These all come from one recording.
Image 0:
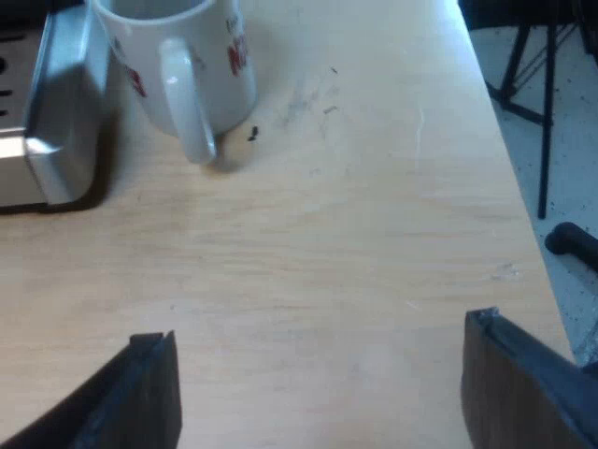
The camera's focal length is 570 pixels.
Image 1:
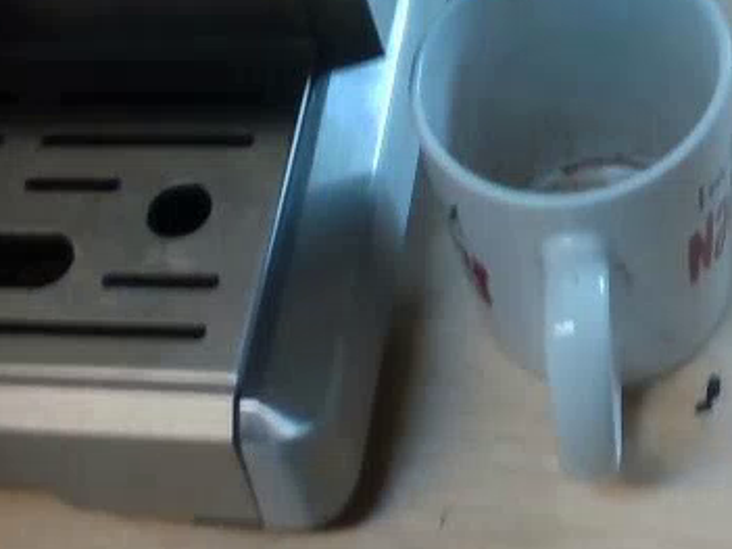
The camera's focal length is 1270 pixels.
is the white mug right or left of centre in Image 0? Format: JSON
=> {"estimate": "left"}
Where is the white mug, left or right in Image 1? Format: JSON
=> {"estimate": "right"}
